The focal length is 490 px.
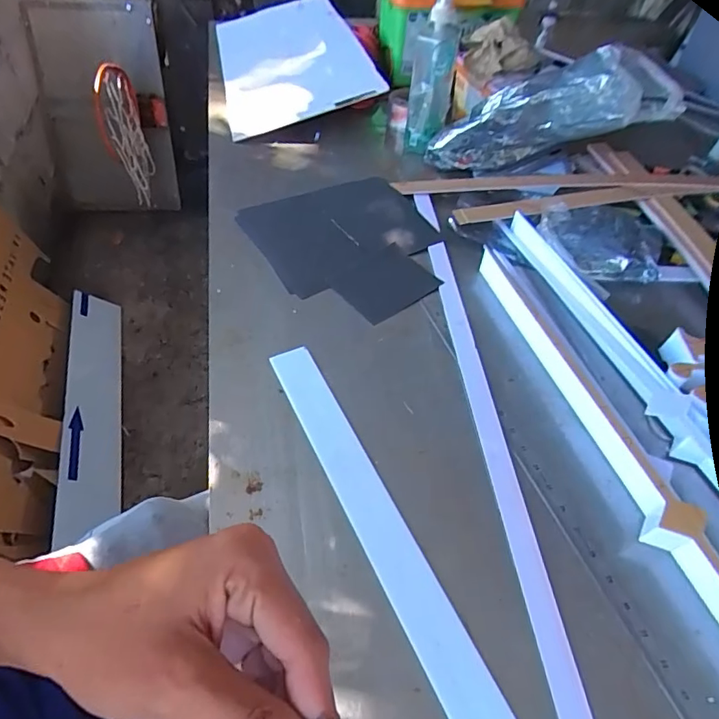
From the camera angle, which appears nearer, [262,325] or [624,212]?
[262,325]

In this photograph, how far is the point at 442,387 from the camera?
2.021ft

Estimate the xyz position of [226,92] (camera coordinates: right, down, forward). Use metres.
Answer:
(-0.313, -0.626, 1.155)

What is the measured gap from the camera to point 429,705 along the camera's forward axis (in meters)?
0.41

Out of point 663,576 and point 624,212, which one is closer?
point 663,576

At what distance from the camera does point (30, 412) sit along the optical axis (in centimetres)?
129.2

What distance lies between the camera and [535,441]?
22.95 inches

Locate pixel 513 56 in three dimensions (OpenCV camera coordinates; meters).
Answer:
(0.290, -0.570, 0.923)

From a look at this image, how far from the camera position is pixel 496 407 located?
615 mm

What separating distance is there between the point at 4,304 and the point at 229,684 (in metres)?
1.59

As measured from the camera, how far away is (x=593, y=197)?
86.6 centimetres

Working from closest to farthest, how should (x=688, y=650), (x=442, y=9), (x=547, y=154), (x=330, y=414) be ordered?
(x=688, y=650), (x=330, y=414), (x=442, y=9), (x=547, y=154)

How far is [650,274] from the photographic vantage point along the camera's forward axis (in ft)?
2.49

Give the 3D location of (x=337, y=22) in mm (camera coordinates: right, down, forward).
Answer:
(-60, -912, 1330)

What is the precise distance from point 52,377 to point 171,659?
154.1cm

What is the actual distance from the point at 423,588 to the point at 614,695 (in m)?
0.19

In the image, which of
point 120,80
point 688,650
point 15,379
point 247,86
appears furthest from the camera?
point 120,80

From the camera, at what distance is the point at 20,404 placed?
1.27 meters

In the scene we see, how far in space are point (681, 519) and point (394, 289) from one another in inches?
17.87

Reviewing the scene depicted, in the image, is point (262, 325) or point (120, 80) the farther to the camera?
point (120, 80)

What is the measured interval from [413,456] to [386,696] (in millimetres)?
241

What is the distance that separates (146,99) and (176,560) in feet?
7.66

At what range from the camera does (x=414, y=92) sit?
3.095ft
